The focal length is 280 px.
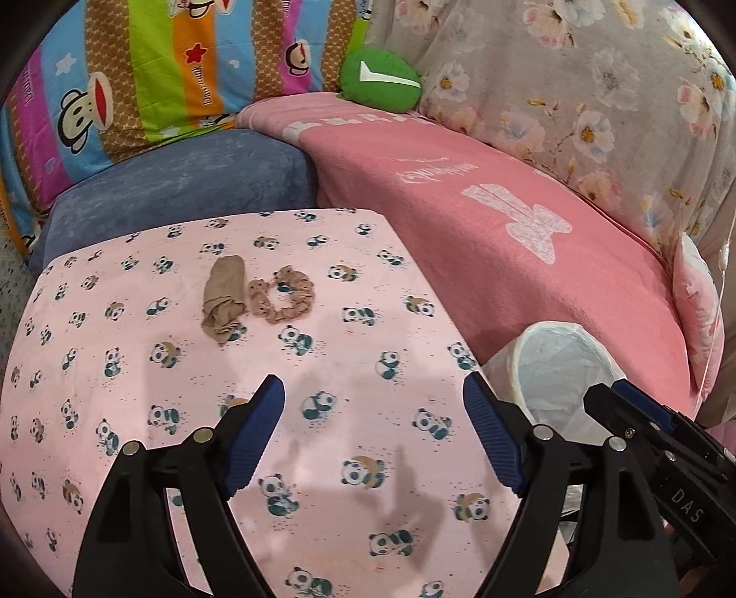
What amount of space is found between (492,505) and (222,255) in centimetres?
40.7

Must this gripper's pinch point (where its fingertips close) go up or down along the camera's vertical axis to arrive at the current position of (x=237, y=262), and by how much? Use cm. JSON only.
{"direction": "up", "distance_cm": 7.7}

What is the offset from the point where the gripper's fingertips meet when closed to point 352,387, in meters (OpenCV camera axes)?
(-0.020, 0.042, 0.118)

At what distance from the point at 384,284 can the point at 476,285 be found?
0.194m

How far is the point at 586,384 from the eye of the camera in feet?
1.139

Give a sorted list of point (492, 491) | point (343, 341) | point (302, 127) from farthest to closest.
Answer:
point (302, 127), point (343, 341), point (492, 491)

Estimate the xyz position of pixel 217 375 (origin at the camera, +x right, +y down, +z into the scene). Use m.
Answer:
(-0.144, 0.068, 0.225)

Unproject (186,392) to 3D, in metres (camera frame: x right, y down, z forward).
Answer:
(-0.170, 0.082, 0.206)

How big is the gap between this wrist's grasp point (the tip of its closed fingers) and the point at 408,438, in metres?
0.129

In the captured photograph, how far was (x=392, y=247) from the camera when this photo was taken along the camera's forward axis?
403mm

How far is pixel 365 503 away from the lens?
0.180 m

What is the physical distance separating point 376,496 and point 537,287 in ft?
1.183

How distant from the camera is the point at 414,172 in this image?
1.646 feet

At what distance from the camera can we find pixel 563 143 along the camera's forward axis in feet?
2.260

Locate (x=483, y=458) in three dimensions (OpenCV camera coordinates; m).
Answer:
(0.100, 0.144, 0.218)

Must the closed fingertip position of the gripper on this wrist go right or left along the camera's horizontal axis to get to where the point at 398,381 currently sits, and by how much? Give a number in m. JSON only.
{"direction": "right", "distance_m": 0.023}

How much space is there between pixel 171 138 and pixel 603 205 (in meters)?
1.433

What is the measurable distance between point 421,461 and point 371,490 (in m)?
0.050

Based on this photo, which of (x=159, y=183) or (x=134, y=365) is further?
(x=159, y=183)

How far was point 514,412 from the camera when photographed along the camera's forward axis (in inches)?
3.33

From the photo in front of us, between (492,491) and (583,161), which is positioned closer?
(492,491)

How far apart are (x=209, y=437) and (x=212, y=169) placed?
659mm

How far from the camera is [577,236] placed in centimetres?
50.9

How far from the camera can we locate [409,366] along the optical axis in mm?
274

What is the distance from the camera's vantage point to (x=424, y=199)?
0.462 metres

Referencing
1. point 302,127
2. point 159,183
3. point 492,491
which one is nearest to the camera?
point 492,491

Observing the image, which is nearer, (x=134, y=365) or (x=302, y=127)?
(x=134, y=365)
